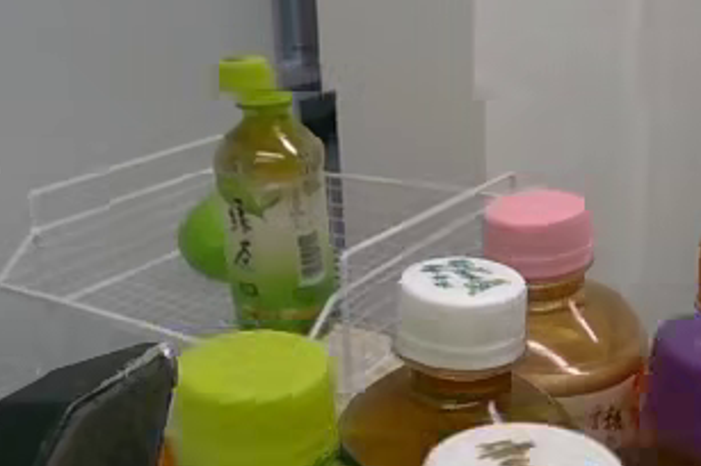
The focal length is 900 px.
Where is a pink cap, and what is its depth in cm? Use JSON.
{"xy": [551, 247], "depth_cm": 28.2}
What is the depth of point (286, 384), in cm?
17.8
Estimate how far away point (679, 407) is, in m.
0.193
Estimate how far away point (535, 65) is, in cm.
81.2
